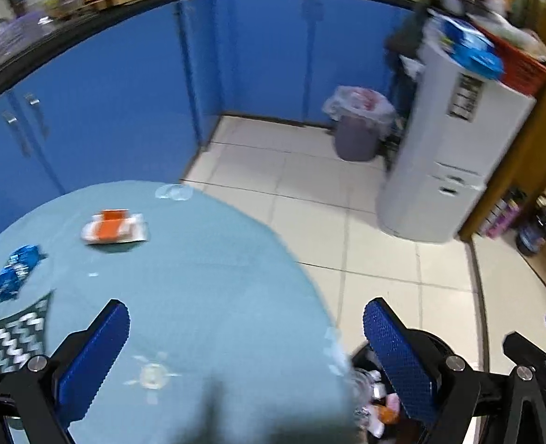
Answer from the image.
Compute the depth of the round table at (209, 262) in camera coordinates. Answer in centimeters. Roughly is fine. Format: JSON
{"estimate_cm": 29}
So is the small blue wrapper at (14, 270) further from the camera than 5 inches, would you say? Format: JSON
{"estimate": true}
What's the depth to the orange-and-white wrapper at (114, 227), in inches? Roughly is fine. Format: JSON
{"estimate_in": 11}
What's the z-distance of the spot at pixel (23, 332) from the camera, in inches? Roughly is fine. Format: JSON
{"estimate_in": 8}
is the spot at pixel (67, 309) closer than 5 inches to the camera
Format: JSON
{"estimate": false}
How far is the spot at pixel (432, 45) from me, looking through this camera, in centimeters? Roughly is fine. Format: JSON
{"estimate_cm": 62}
